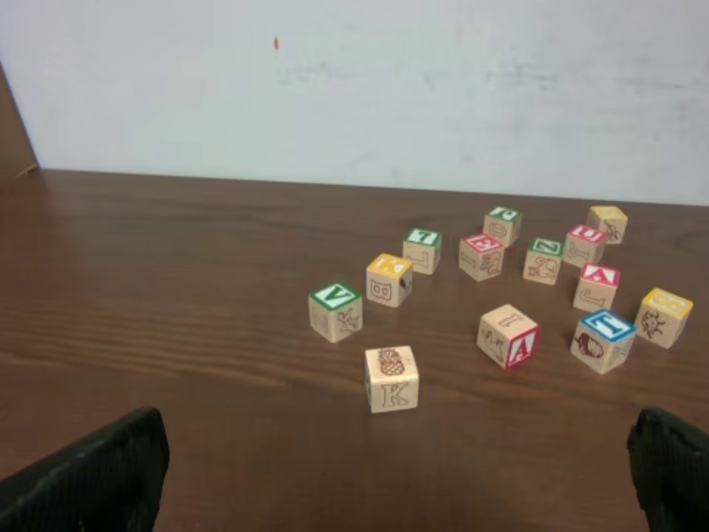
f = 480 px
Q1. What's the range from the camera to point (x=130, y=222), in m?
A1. 0.549 m

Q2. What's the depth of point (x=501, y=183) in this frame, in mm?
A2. 597 mm

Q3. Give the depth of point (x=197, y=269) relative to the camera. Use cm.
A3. 46.1 cm

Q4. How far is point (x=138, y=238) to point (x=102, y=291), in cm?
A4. 9.6 cm

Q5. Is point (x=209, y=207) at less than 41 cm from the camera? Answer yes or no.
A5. No

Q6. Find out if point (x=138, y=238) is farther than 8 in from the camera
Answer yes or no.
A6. Yes

